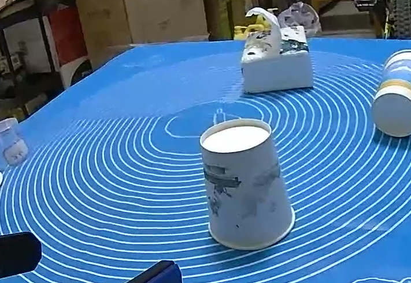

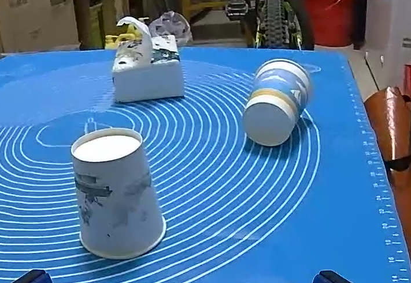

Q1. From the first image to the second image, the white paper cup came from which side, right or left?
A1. right

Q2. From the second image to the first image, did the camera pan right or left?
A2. left

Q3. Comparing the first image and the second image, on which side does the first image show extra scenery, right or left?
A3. left

